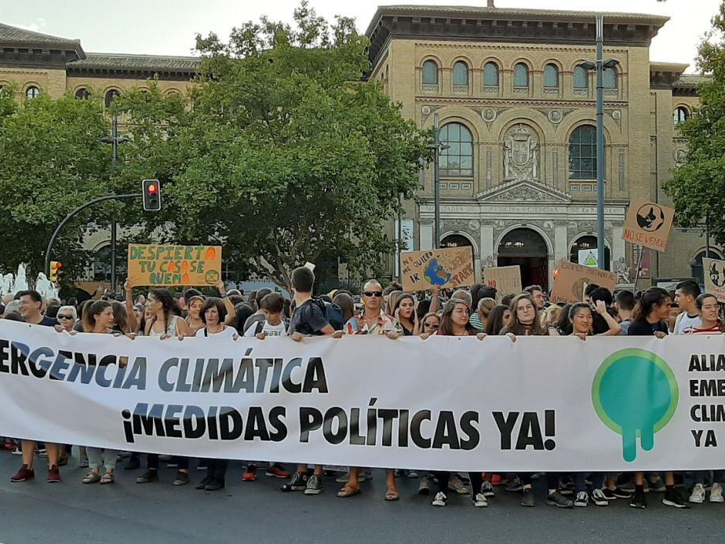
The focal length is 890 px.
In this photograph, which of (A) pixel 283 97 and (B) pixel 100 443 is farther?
(A) pixel 283 97

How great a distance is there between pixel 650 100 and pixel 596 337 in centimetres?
4360

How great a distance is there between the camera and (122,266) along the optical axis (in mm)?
44808

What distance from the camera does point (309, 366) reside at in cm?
749

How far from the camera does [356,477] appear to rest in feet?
25.0

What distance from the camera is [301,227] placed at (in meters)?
33.9

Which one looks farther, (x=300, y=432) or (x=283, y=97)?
(x=283, y=97)

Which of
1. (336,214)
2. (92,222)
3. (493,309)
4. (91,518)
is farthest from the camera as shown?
(92,222)

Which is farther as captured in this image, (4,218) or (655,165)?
(655,165)

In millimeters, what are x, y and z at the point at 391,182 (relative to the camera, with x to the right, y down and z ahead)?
(1108, -3458, 34429)

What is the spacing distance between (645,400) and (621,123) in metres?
38.9

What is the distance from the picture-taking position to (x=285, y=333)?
8.47 metres

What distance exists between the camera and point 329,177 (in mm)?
31306

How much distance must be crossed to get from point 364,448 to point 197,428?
1.47 m

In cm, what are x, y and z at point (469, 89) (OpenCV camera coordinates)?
(518, -884, 4301)

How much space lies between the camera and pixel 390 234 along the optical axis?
43984 mm

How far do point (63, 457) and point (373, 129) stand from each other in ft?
86.7

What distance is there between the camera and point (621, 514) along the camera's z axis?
6.87m

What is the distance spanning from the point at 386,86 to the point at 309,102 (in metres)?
13.4

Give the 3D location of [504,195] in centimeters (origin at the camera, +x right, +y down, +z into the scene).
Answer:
(682, -371, 4281)

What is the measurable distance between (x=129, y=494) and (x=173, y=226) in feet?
112

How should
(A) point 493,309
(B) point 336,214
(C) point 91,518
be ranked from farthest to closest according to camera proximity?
(B) point 336,214, (A) point 493,309, (C) point 91,518

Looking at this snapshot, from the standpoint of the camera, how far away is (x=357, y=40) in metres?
36.2
